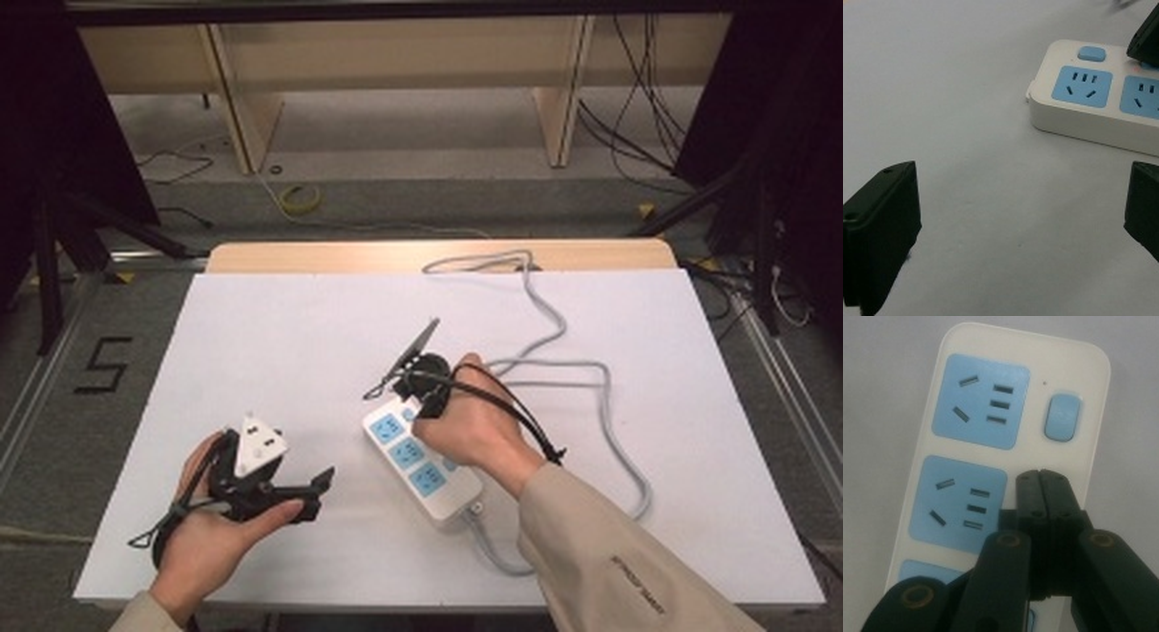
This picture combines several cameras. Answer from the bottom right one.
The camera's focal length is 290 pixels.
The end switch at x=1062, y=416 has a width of 1 cm.
